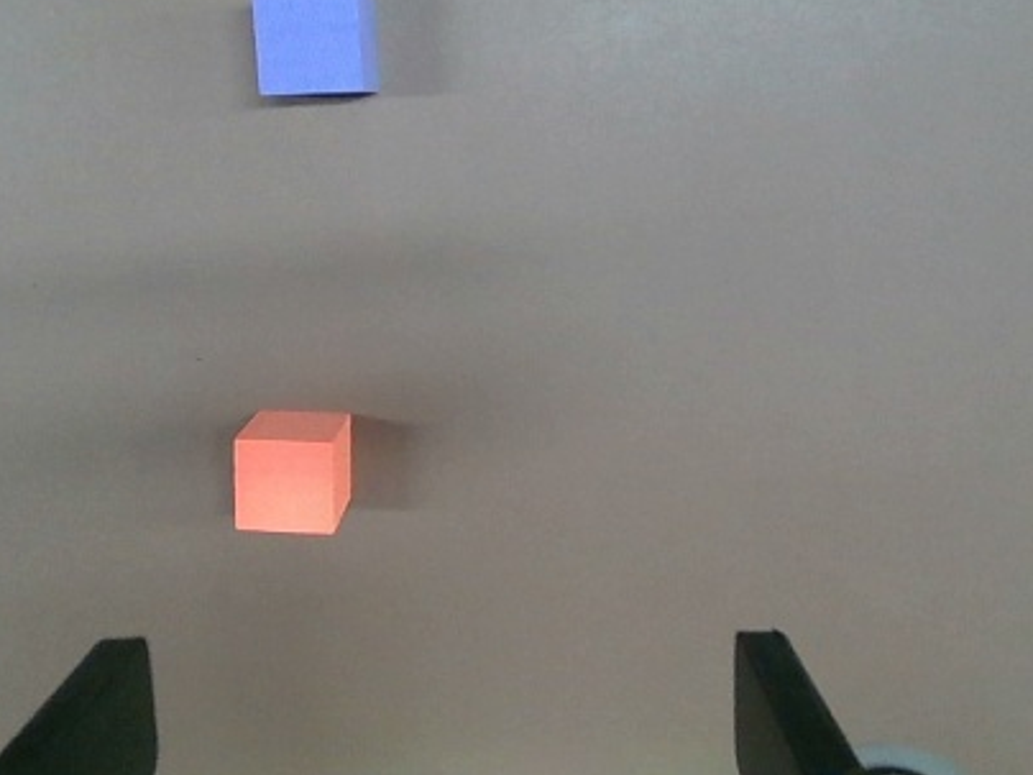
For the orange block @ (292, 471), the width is 7.8 cm.
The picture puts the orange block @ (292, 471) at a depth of 60.3 cm.
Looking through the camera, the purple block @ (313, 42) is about 55.2 cm away.
